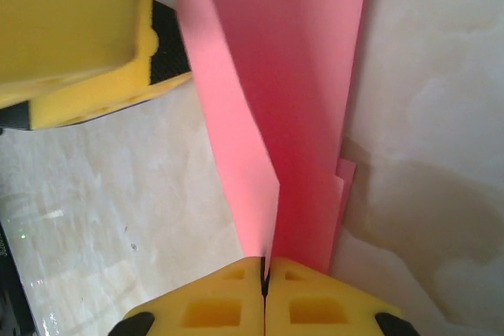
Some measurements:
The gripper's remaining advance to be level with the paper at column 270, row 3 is 1.3 in.
